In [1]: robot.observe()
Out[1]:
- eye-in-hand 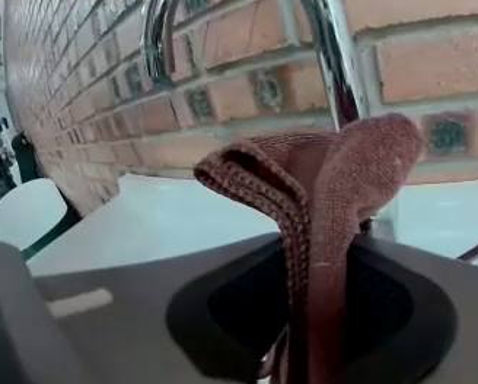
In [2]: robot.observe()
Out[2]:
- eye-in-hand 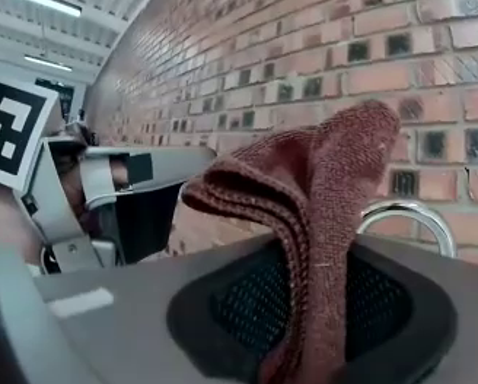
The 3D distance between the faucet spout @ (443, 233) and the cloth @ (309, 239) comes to twenty-two centimetres.
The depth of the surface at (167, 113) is ninety-seven centimetres.
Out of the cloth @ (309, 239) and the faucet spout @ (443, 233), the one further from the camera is the faucet spout.
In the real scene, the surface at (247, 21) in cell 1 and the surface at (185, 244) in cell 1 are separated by thirty-one centimetres, point to point.
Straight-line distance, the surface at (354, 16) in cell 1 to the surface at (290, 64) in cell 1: seven centimetres.
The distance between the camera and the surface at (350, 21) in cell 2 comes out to thirty centimetres.
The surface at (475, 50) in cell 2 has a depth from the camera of fifteen centimetres.
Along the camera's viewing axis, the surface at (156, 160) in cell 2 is eighteen centimetres out.
